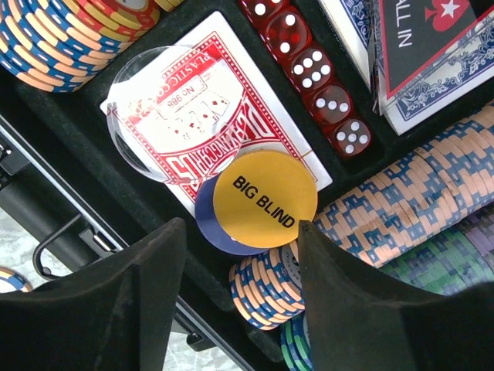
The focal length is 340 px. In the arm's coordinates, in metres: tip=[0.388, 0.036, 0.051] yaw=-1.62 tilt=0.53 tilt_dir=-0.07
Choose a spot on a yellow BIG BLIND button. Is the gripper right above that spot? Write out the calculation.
Yellow BIG BLIND button: at (266, 193)
Going straight down, the gripper lands at: (240, 219)
Error right in the image ≈ 0.012 m
Error up in the image ≈ 0.013 m
Image right, in the arm's axes = (cos(yaw), sin(yaw)) = (cos(-1.62), sin(-1.62)) = (-0.049, -0.999)
Image up, in the arm's axes = (-sin(yaw), cos(yaw)) = (0.999, -0.049)
Move = error right × image right + error up × image up = 0.012 × (-0.049, -0.999) + 0.013 × (0.999, -0.049) = (0.012, -0.013) m
Goal = tip + move = (0.388, 0.036) + (0.012, -0.013) = (0.400, 0.023) m
Distance to move = √(0.012² + (-0.013)²) = 0.018 m
Lined up (within 0.02 m)? 0.018 < 0.02, so yes
